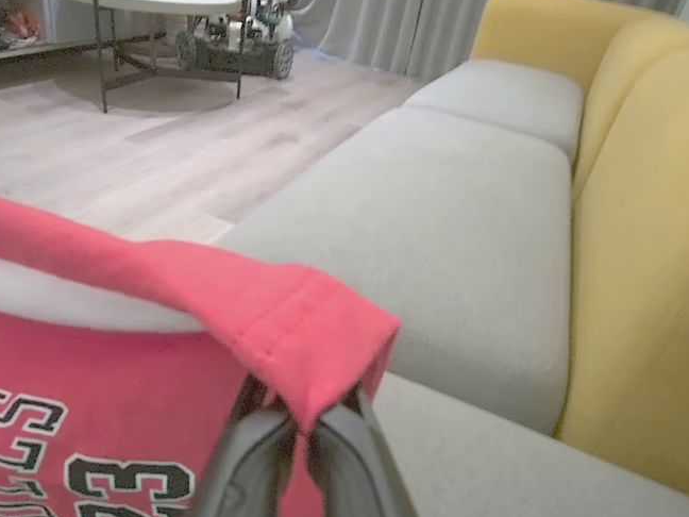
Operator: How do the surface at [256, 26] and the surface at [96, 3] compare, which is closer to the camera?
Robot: The surface at [96, 3].
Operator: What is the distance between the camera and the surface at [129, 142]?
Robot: ~2.0 m.
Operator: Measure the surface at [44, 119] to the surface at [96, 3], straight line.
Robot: ~0.5 m.
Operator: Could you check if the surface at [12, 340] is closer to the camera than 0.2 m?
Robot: Yes.
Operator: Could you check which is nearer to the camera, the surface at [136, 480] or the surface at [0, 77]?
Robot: The surface at [136, 480].
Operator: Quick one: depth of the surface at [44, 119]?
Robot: ~2.0 m.
